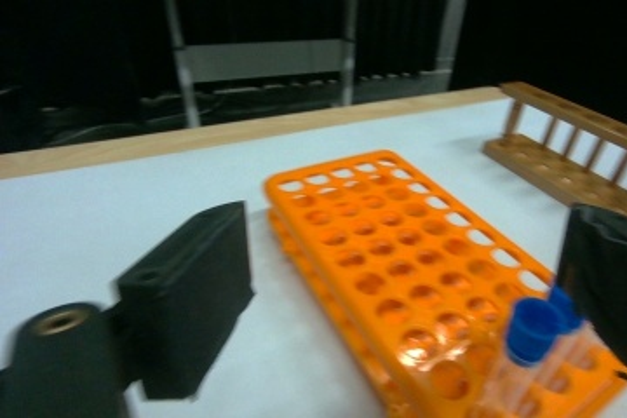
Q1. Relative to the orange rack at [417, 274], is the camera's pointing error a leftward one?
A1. yes

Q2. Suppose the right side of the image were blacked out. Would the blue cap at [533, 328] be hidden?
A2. yes

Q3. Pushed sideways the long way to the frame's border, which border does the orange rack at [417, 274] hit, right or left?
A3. left

